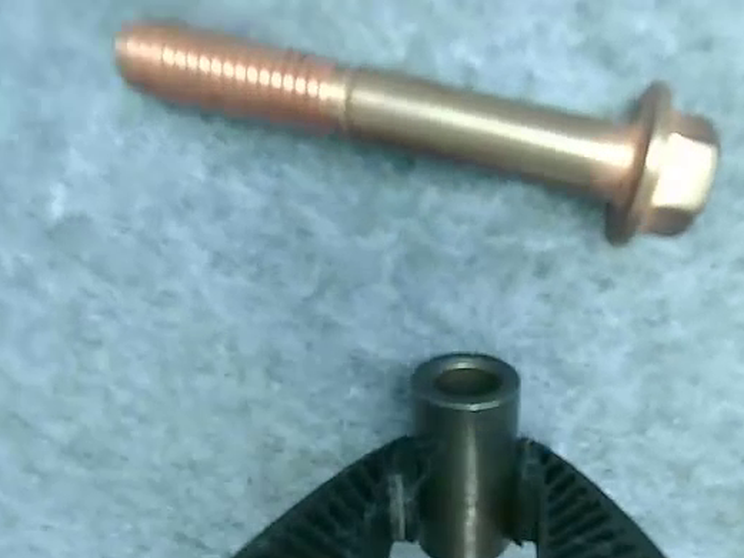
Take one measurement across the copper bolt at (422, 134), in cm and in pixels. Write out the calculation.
True size: about 7.2 cm
Edges: (170, 103), (714, 172)
Size in the image = sqrt((714 - 170)^2 + (172 - 103)^2) = 548 px
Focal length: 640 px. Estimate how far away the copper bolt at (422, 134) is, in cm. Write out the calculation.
Distance from the camera = focal length * true size / size in the image = 640 * 7.2 / 548 = 8.4 cm
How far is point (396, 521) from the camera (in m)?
0.110
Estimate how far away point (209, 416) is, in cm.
12.1
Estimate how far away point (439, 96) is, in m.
0.080
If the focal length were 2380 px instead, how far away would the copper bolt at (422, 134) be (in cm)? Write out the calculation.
Distance from the camera = focal length * true size / size in the image = 2380 * 7.2 / 548 = 31.3 cm
